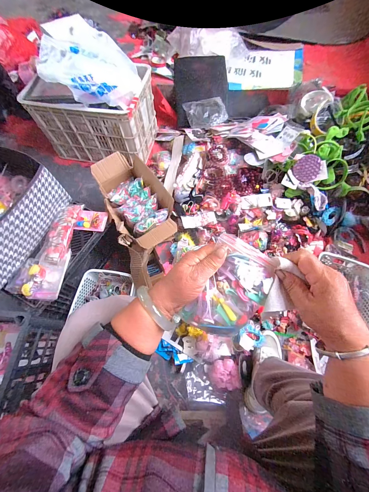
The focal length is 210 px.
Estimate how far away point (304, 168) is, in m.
0.822
